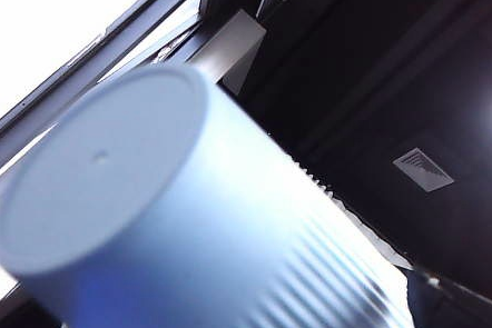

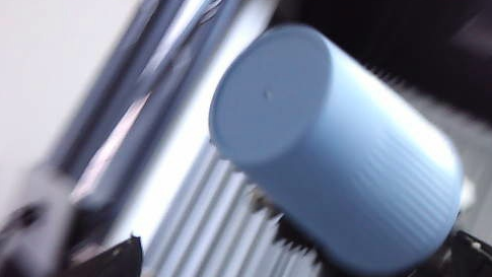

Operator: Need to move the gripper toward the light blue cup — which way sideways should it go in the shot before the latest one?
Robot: Left.
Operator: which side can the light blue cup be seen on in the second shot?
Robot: Right.
